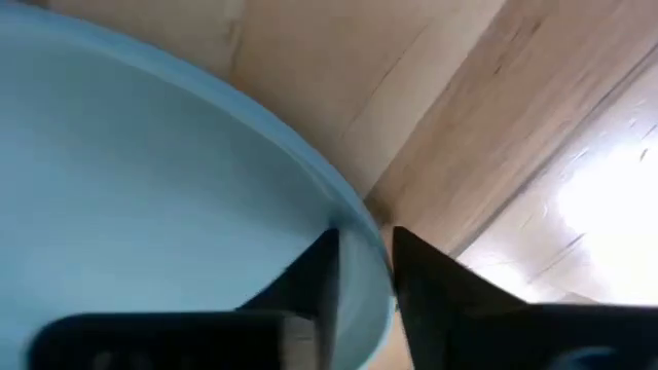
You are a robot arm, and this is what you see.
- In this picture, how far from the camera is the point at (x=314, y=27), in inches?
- Approximately 2.9 in.
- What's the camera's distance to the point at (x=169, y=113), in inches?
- Approximately 3.2 in.
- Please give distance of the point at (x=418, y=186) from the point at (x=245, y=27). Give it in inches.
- Approximately 2.5 in.
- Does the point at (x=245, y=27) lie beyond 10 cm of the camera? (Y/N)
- N.
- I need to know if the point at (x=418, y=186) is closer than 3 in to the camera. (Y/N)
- N.
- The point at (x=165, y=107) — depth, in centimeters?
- Approximately 8.0 cm.
